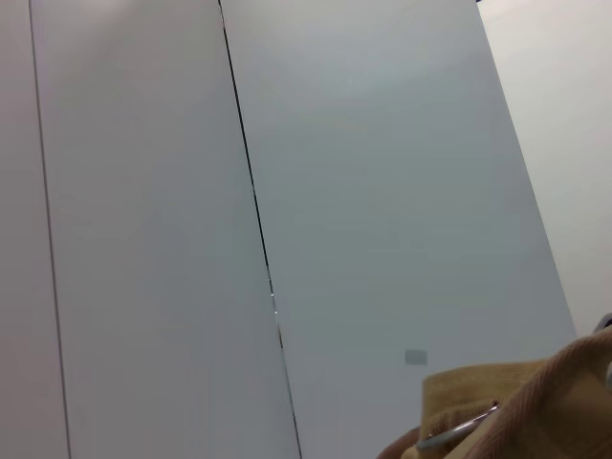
- Quick one: depth of the point at (413,367)?
1: 52.2 cm
2: 81.3 cm
- 2
- Tell me how far it is between the point at (340,428) and the point at (413,367).
1: 30.6 cm
2: 14.0 cm
3: 66.9 cm
- 2
- How far would I have to move to get from the point at (193,43) to the point at (19,153) in a straight line?
1: 43.7 cm
2: 80.0 cm
- 1
- Which sits closer to the camera, the point at (19,153) or the point at (509,284), in this frame?
1: the point at (19,153)
2: the point at (509,284)
- 1
- Can you tell if the point at (258,245) is closer to the camera than the point at (55,18)?
1: No
2: Yes
- 1
